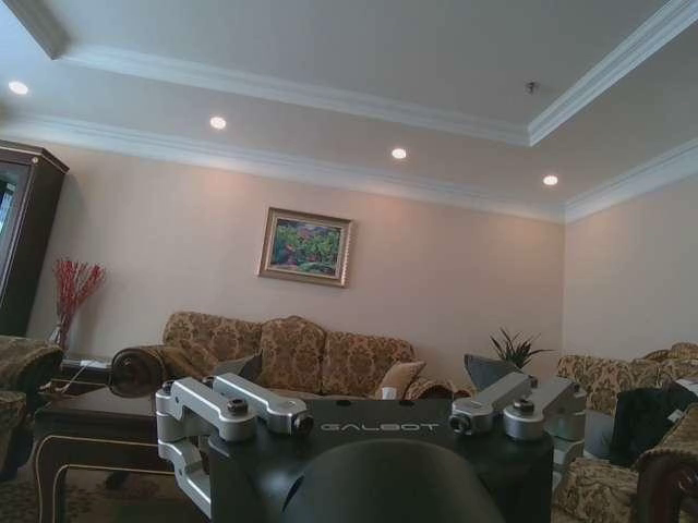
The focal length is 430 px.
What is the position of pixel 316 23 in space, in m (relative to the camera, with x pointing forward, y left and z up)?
(2.416, 0.154, 1.376)

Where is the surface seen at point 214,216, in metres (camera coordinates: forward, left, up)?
(3.791, 1.153, 0.427)

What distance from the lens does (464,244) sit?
4.08 metres

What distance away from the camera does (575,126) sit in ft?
9.63

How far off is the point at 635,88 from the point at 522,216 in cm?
185.0

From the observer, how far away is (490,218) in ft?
13.70

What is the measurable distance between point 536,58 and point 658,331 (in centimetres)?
210.6

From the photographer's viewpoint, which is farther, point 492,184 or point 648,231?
point 492,184

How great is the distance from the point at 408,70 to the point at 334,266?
5.814ft

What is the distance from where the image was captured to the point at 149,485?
2.17m

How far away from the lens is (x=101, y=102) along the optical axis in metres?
3.37

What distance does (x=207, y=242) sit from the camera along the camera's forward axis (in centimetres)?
374.4

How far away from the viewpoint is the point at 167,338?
3240mm

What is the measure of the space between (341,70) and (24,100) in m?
2.70

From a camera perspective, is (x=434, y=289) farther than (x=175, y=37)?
Yes

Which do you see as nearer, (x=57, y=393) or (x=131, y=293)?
(x=57, y=393)

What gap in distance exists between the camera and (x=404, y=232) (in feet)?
13.18

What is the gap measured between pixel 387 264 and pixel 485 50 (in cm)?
197.6

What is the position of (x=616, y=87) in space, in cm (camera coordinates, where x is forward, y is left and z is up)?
(247.5, -160.1, 103.7)

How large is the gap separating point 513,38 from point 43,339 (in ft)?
12.81

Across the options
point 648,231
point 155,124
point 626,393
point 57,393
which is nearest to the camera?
point 626,393

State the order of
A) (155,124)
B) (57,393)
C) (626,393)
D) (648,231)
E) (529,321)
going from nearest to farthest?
(626,393) < (57,393) < (648,231) < (155,124) < (529,321)

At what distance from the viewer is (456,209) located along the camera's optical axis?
414.0 centimetres
